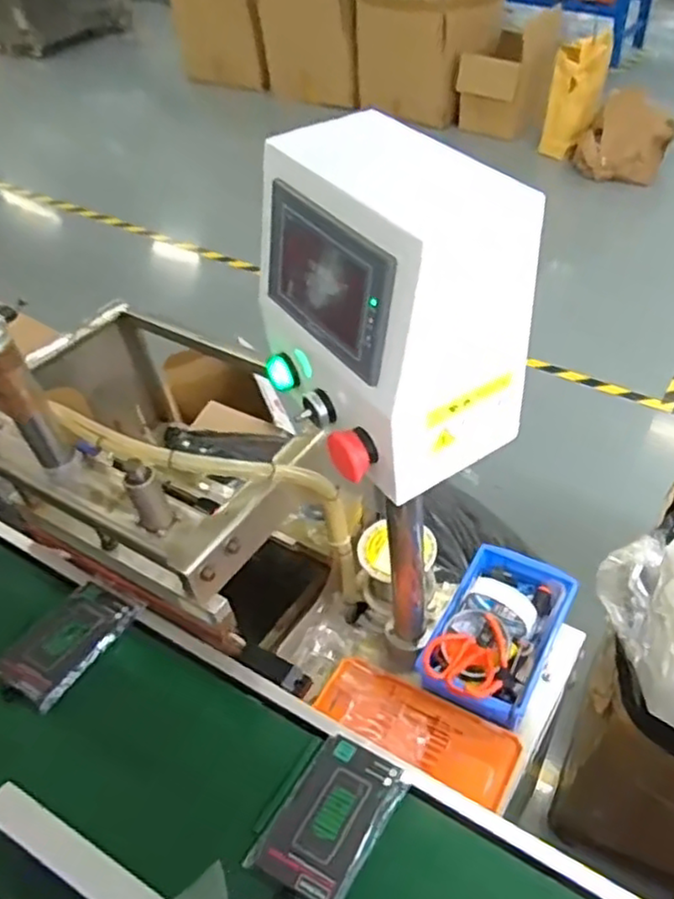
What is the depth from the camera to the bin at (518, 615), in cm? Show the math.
Edge pixels: (526, 555), (459, 706)
Physical size across the view ≈ 20.4 cm
Apparent size = sqrt((526 - 459)^2 + (706 - 555)^2) = 165 px
Focal length ≈ 670 px
Distance = focal length * physical size / apparent size = 670 * 20.4 / 165 = 82.8 cm
